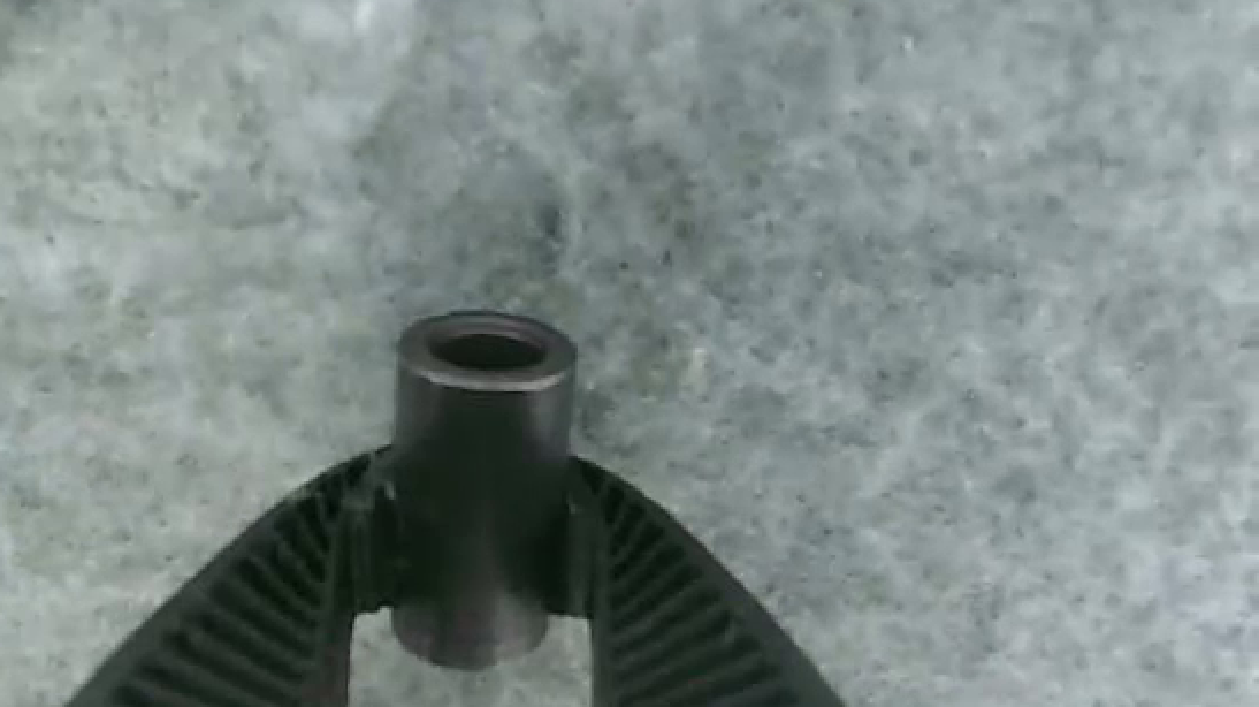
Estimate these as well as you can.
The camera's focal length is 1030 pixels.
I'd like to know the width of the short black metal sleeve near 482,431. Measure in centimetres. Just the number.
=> 2.0
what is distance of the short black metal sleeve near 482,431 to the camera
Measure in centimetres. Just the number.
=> 10.3
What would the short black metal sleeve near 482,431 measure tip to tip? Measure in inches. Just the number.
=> 1.5
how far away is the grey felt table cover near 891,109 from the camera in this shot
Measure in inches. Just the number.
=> 4.9
